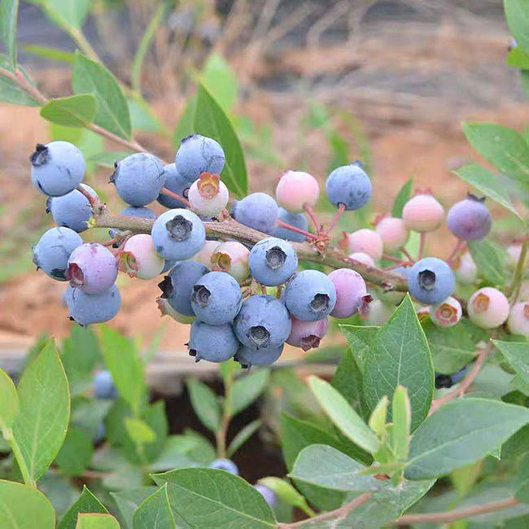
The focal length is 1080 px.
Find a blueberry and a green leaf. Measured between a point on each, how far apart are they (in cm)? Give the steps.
Blueberry: at (263, 322), depth ≈ 29.7 cm
Green leaf: at (42, 411), depth ≈ 32.2 cm
Offset in the image plane ≈ 7.1 cm
Depth offset = 32.2 - 29.7 = 2.5 cm
Total distance = √(offset in the image plane² + depth offset²) = √(7.1² + 2.5²) = 7.5 cm
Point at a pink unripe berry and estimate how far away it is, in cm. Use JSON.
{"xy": [92, 268], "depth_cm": 29.0}
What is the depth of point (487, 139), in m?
0.38
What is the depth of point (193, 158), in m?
0.32
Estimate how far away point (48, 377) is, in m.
0.32
